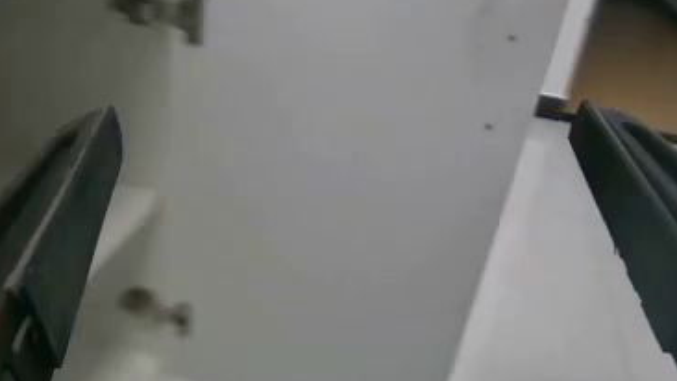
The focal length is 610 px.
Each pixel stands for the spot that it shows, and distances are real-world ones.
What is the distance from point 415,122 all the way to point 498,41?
0.121 meters

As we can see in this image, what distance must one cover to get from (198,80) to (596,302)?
3.549ft

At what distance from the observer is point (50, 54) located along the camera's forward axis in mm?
663

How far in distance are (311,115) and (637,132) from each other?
566mm

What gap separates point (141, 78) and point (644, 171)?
63.1cm

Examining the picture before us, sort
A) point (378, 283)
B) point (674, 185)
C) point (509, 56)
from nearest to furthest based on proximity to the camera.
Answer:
point (674, 185) → point (509, 56) → point (378, 283)

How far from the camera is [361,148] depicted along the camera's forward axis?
68.3 cm

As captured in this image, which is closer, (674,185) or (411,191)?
(674,185)

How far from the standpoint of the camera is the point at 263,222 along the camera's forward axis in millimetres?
739

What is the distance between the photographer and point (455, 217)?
71.5 cm

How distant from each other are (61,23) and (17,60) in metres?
0.080

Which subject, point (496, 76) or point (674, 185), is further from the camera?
point (496, 76)

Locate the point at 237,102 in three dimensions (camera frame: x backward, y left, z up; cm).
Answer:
(-66.8, 11.2, 9.8)

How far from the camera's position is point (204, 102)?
2.200ft

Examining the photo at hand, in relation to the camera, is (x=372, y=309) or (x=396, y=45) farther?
(x=372, y=309)

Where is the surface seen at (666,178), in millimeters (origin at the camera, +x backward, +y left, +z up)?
(-104, -55, 2)

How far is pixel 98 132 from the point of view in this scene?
0.375 ft

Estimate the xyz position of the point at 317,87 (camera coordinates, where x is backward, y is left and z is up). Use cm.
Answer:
(-65.5, 2.3, 11.2)

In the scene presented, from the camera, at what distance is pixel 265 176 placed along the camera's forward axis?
70.8cm

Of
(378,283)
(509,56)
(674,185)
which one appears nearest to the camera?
(674,185)

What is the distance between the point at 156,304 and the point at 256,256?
0.169m

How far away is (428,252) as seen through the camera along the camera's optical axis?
0.742m

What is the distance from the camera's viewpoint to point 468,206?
0.706m
